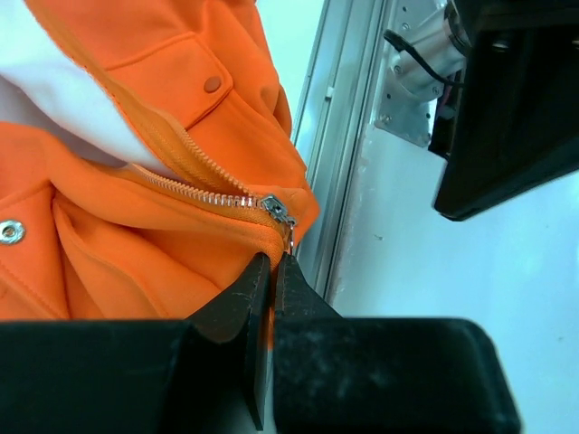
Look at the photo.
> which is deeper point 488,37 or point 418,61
Point 418,61
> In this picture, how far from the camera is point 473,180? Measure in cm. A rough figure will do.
About 15 cm
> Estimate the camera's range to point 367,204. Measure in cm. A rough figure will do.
About 39 cm
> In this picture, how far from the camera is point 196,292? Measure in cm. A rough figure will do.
About 15 cm
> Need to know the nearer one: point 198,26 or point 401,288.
Point 198,26
